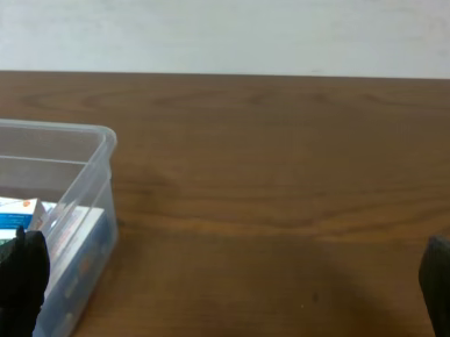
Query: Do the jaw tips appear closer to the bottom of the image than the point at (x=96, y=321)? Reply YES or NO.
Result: NO
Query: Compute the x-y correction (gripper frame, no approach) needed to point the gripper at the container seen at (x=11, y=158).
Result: left 18.6 centimeters, down 8.2 centimeters
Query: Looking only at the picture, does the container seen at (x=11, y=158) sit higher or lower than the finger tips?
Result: higher
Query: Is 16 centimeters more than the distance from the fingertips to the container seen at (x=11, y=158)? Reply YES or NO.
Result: NO
